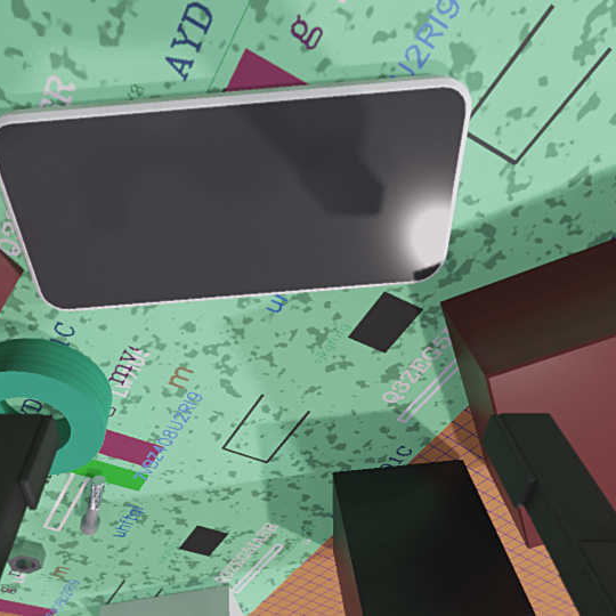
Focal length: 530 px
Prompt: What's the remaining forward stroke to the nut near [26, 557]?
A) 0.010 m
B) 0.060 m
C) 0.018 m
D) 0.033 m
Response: B)

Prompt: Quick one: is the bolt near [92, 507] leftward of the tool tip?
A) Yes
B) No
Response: A)

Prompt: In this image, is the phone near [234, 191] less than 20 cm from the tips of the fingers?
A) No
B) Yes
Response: B)

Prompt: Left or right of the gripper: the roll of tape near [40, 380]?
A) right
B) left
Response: B)

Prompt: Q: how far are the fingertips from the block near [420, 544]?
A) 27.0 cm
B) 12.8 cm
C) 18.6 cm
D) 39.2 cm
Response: B)

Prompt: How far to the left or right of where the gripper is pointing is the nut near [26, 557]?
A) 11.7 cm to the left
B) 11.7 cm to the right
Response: A)

